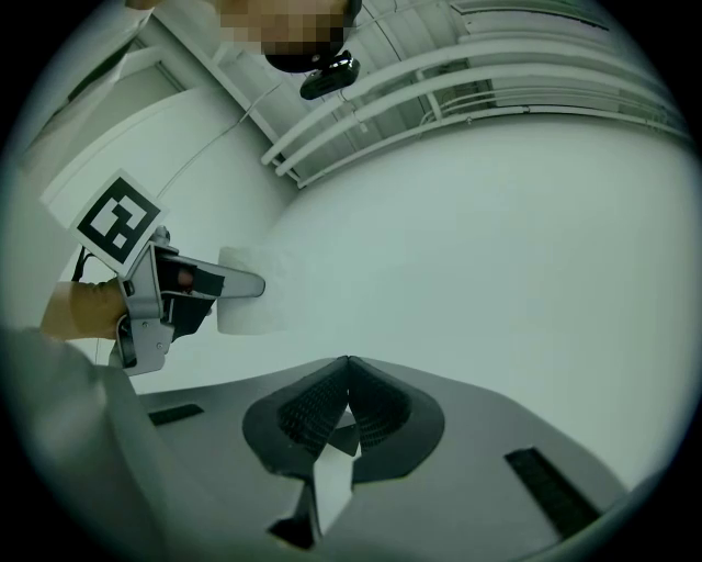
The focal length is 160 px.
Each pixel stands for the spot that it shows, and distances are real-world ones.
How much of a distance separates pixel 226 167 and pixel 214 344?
1.35 metres

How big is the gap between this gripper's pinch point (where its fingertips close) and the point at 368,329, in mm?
268

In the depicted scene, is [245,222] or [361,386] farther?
[245,222]

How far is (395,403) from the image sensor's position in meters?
0.07

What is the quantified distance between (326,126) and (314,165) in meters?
0.43

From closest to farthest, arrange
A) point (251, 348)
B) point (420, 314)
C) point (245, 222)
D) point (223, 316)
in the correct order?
point (223, 316)
point (420, 314)
point (251, 348)
point (245, 222)

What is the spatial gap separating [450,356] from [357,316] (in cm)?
22.2

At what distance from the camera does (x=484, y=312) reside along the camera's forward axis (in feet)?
0.83

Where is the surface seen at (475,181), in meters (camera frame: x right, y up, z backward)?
(0.410, 0.327, -0.435)

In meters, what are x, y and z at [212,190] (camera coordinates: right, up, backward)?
(-1.080, 0.680, -0.954)

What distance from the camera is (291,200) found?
158.7 cm

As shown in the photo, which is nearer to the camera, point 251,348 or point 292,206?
point 251,348

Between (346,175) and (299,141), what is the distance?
70.9cm

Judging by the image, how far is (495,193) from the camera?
368 millimetres

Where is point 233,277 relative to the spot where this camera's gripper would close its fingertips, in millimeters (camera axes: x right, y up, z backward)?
(-105, 55, -29)

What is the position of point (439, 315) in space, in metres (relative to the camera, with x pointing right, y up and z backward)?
(0.168, -0.071, -0.299)

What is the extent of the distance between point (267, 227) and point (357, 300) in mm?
1339

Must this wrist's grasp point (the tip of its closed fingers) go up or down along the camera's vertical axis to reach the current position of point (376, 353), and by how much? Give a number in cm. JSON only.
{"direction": "down", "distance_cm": 10.1}

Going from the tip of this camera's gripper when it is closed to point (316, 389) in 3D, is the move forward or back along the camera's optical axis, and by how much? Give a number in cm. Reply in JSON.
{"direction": "back", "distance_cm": 3.3}

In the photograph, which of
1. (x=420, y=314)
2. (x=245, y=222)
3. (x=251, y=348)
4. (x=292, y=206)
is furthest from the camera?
(x=292, y=206)

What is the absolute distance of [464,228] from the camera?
0.37 meters

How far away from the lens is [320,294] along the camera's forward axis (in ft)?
1.69

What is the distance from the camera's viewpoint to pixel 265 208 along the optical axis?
136.4cm

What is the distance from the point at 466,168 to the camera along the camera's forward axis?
0.49 m

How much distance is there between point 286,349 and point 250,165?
1634 mm

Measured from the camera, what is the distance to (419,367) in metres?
0.27

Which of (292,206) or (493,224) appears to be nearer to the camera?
(493,224)
